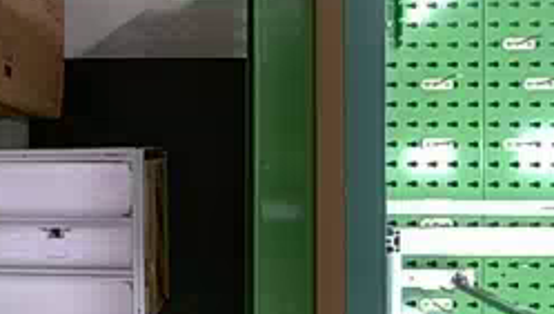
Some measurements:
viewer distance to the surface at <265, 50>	1.6 ft
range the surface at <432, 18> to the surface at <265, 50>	3.0 ft
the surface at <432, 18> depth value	4.2 ft
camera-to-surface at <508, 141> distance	4.2 ft
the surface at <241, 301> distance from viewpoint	4.1 ft
